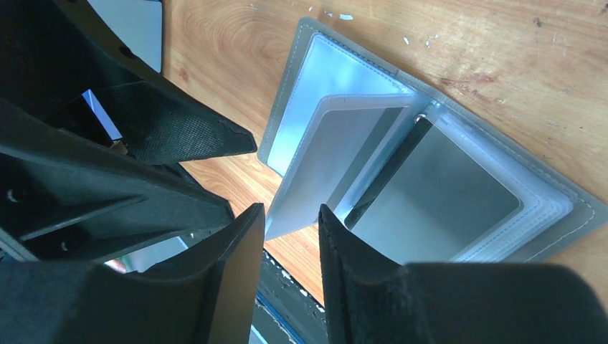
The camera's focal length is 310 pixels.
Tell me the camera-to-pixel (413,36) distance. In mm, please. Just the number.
146
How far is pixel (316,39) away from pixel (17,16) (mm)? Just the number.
132
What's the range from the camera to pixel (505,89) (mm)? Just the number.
127
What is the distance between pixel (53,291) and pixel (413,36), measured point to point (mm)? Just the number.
158
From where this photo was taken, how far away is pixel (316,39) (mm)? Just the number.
156
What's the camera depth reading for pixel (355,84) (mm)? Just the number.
156
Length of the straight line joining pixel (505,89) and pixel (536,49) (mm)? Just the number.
17
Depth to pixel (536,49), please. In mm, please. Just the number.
116
